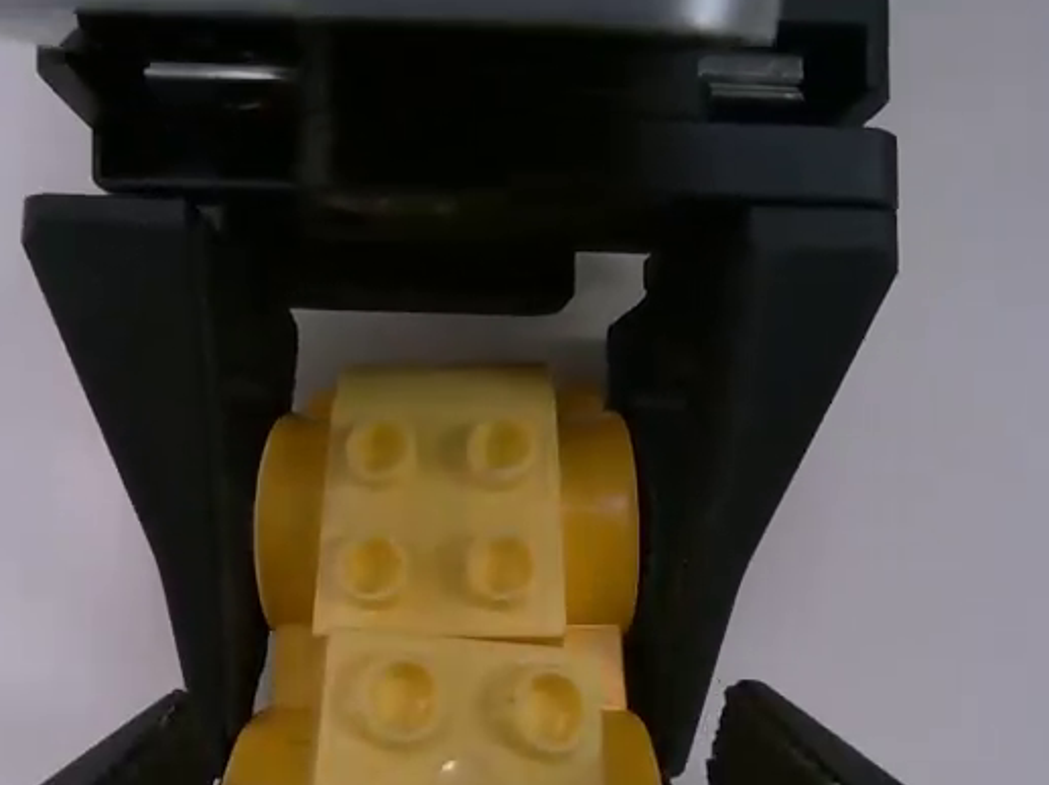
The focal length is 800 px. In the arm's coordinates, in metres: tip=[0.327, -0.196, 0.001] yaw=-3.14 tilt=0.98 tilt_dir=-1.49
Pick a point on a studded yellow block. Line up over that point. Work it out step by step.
Studded yellow block: pixel (457, 779)
Where the gripper would land: (463, 731)
Gap right in the image ≈ 0.000 m
Gap up in the image ≈ -0.006 m
Image right, in the arm's axes = (cos(yaw), sin(yaw)) = (cos(-3.14), sin(-3.14)) = (-1.000, -0.002)
Image up, in the arm's axes = (-sin(yaw), cos(yaw)) = (0.002, -1.000)
Move = gap right × image right + gap up × image up = 0.000 × (-1.000, -0.002) + (-0.006) × (0.002, -1.000) = (0.000, 0.006) m
Goal = tip + move = (0.327, -0.196) + (0.000, 0.006) = (0.327, -0.190) m
Length of the move = √(0.000² + 0.006²) = 0.006 m
Lined up to begin with (within 0.02 m)? 0.006 < 0.02, so yes
